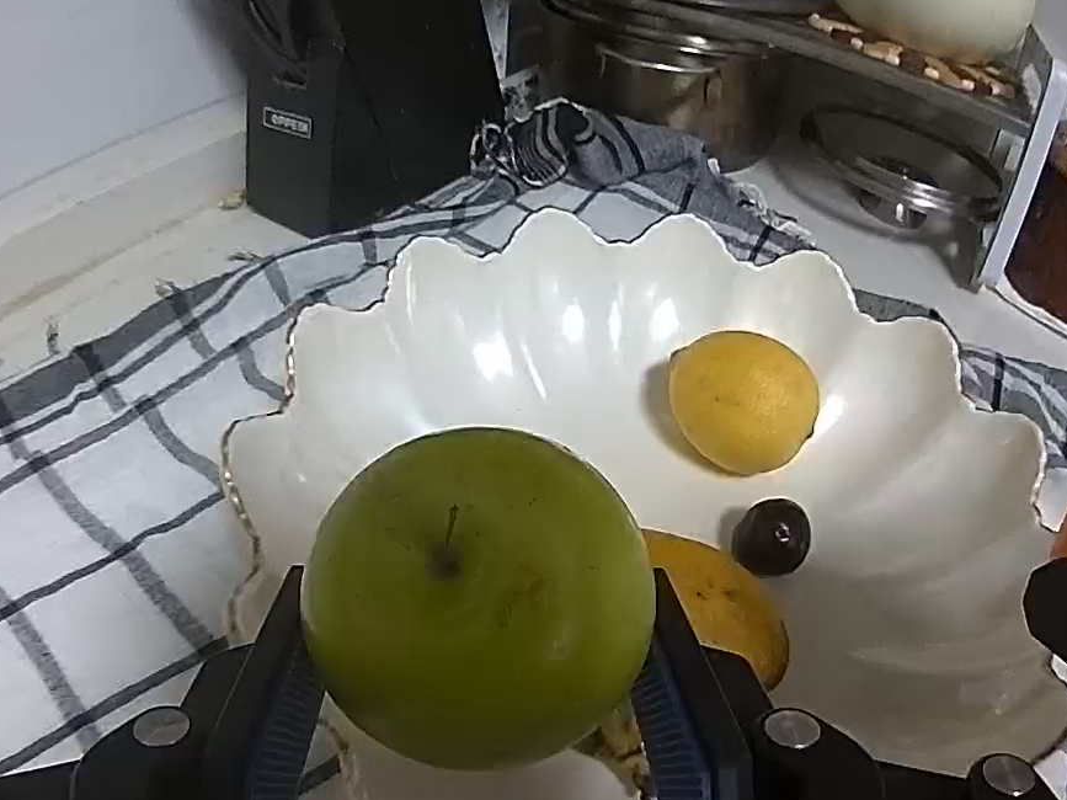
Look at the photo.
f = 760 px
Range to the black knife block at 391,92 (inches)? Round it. 16 inches
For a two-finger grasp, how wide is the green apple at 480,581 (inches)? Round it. 2 inches
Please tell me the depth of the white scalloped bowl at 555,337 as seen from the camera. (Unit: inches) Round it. 13 inches
